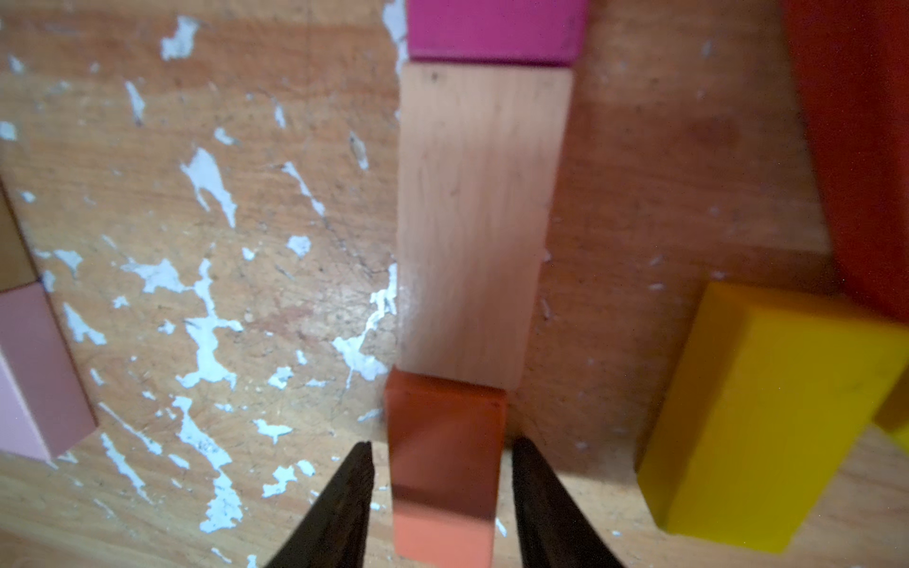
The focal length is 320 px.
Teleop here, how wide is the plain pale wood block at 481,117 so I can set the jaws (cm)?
2.9 cm.
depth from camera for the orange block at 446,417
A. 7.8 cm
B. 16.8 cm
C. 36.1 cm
A
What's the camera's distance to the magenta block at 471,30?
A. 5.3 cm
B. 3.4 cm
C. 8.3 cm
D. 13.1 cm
A
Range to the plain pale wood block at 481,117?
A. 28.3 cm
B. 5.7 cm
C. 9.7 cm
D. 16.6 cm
B
